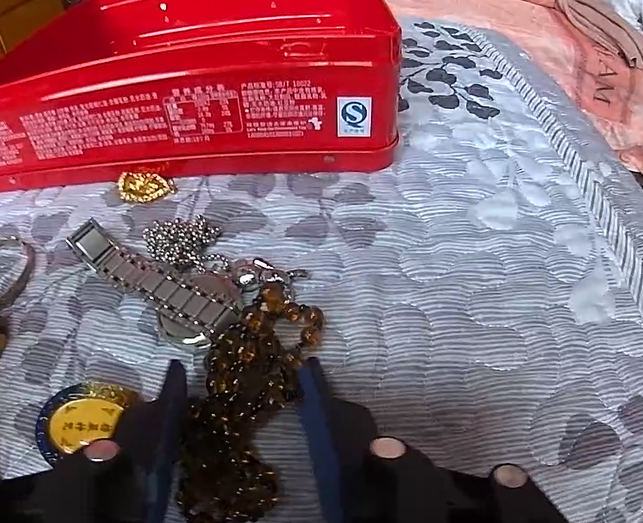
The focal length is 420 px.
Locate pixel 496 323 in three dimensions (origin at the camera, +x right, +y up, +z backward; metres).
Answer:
(0.063, -0.021, -0.139)

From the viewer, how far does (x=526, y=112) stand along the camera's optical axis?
241 millimetres

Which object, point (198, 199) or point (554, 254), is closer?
point (554, 254)

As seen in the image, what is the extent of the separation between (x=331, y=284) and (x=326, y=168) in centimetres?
6.7

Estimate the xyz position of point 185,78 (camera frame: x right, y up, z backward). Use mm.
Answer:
(-54, 77, -156)

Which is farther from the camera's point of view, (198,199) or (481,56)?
(481,56)

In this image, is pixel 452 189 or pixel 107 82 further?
pixel 452 189

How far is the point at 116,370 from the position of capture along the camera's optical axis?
0.125 metres

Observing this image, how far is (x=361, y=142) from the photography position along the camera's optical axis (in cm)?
18.3

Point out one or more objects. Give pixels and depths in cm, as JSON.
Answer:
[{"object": "metal watch", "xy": [169, 291], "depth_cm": 14.1}, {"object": "gold pendant", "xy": [145, 186], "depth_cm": 18.5}, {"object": "open red tin", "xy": [175, 86], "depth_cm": 15.9}, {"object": "round yellow badge", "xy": [80, 423], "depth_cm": 10.5}]

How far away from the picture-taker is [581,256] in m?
0.158

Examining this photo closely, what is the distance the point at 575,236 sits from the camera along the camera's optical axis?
0.166 meters

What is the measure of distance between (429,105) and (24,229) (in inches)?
9.50

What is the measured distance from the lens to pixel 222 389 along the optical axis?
113 mm

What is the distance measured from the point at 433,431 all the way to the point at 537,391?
39 millimetres

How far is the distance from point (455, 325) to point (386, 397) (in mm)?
36

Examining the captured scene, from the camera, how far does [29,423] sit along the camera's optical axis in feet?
0.354

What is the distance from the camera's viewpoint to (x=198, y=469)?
0.100 meters
